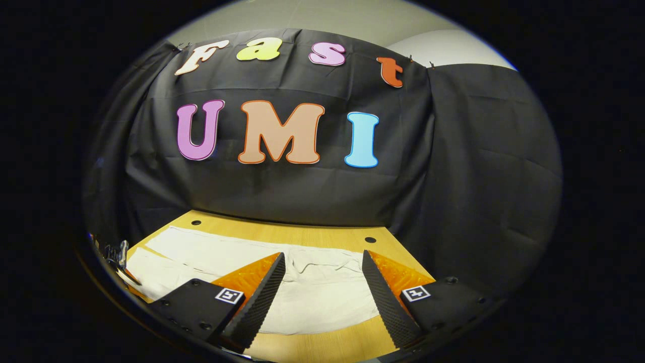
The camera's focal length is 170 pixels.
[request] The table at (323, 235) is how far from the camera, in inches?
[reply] 28 inches
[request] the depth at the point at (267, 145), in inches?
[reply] 26 inches
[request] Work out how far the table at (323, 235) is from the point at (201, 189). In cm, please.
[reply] 67 centimeters
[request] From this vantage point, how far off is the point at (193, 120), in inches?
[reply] 21 inches
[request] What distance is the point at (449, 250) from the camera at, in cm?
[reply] 65 centimeters
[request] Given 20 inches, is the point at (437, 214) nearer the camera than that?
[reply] no
